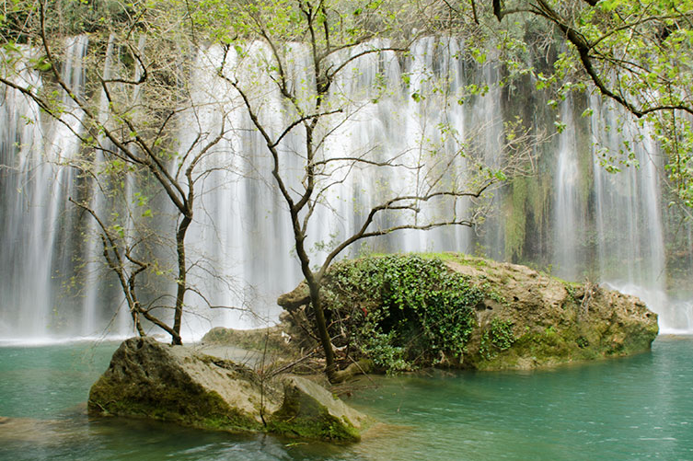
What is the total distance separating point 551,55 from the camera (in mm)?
19997

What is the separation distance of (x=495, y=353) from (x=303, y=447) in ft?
17.8

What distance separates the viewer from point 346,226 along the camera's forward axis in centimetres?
1760

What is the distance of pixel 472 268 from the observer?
10.8m

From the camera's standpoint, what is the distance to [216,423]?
653 cm

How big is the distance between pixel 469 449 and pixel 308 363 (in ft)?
13.7

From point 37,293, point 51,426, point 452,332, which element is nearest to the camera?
point 51,426

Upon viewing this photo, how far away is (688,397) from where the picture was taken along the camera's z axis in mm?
7992

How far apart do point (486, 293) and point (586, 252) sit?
33.5 ft

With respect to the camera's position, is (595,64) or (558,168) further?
(558,168)

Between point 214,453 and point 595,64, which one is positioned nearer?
point 214,453

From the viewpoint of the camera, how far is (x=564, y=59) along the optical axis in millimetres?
5658

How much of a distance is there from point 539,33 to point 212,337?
13.7 meters

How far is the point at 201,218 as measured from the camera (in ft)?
58.5

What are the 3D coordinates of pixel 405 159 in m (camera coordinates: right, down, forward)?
(1.78, -2.17, 18.37)

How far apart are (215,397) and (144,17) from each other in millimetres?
5282

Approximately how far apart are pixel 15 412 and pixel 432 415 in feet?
16.9

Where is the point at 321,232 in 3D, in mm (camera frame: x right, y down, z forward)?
(-741, 47, 17618)

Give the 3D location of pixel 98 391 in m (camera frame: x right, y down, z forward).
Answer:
(-2.99, 1.93, 7.20)

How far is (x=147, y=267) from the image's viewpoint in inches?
304

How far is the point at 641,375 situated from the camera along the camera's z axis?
9.47m

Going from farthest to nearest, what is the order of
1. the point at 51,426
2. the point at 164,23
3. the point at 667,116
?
the point at 164,23
the point at 51,426
the point at 667,116

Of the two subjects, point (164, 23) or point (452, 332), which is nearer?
point (164, 23)
